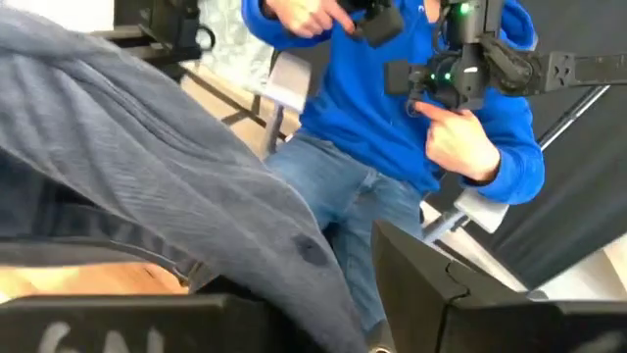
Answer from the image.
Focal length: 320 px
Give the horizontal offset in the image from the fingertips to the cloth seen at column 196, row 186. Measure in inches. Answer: 1.6 in left
